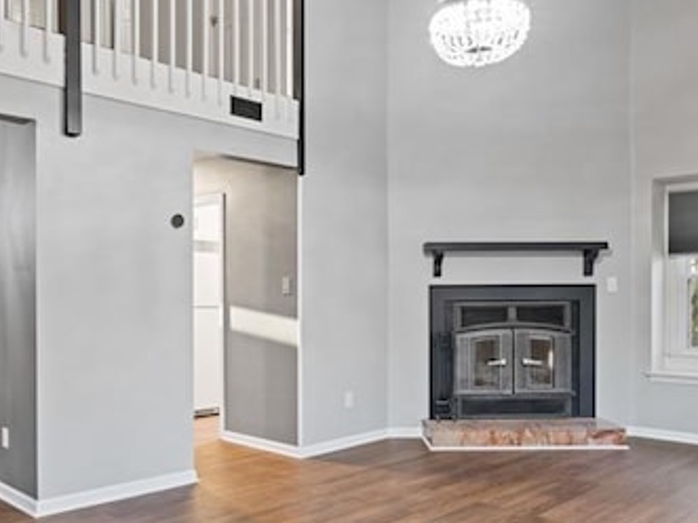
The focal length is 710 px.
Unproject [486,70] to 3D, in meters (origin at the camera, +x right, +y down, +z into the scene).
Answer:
(1.10, -1.53, 6.03)

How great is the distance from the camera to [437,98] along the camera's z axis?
19.7 ft

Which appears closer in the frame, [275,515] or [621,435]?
[275,515]

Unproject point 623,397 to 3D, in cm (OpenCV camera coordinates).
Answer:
(222, 112, 586)

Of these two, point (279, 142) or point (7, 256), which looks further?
point (279, 142)

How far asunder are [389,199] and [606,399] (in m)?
2.41

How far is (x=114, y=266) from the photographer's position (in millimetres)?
4036

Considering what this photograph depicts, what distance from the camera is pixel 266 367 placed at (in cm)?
541

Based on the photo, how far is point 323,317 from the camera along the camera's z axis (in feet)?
17.5

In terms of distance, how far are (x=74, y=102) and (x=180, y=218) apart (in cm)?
91

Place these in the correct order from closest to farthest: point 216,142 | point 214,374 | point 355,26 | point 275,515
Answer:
point 275,515, point 216,142, point 355,26, point 214,374

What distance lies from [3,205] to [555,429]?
417 centimetres

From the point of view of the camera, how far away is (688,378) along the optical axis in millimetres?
5637

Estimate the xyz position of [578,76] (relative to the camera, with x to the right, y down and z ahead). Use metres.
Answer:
(1.82, -1.46, 5.99)

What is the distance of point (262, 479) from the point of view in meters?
4.43

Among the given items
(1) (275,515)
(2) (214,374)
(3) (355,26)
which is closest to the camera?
(1) (275,515)

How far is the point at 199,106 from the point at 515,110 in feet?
8.99

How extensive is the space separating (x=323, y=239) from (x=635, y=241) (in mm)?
2532

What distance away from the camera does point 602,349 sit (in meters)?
5.89

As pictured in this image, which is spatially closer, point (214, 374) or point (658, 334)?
point (658, 334)

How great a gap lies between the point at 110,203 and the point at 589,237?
3805 millimetres

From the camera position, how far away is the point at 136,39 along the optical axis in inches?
159

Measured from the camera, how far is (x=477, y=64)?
13.7 feet
